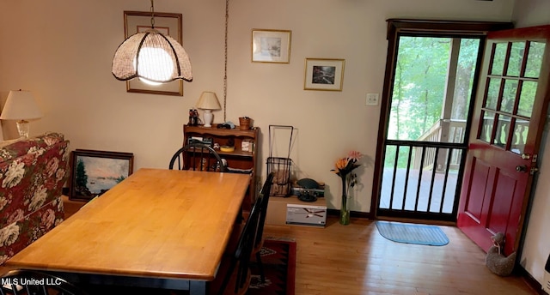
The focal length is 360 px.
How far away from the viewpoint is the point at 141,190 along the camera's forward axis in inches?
85.4

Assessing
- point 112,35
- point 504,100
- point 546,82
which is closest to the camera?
point 546,82

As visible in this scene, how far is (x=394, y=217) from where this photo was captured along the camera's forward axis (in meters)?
3.75

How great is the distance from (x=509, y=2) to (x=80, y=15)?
3996 mm

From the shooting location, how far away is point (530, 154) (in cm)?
258

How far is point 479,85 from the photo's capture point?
10.9 ft

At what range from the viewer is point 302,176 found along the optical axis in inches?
145

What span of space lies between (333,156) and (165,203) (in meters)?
2.03

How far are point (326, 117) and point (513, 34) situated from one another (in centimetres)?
165

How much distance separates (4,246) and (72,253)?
140cm

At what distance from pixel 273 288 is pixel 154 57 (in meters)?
1.67

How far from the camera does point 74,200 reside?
383 cm

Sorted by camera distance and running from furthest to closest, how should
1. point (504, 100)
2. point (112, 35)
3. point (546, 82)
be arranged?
1. point (112, 35)
2. point (504, 100)
3. point (546, 82)

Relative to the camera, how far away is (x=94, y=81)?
3643 mm

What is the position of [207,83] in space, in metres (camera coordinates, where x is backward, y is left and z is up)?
(-3.55, 0.67, 0.64)

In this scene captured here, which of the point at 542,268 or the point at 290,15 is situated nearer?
the point at 542,268

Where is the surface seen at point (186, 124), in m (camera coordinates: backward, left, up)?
(-3.57, 0.88, 0.23)

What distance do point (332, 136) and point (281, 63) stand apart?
882 mm

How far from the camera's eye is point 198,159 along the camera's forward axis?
3.72 m

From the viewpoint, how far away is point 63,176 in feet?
9.55

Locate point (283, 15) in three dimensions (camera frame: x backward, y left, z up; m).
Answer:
(-3.36, -0.08, 1.24)

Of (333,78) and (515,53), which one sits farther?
(333,78)
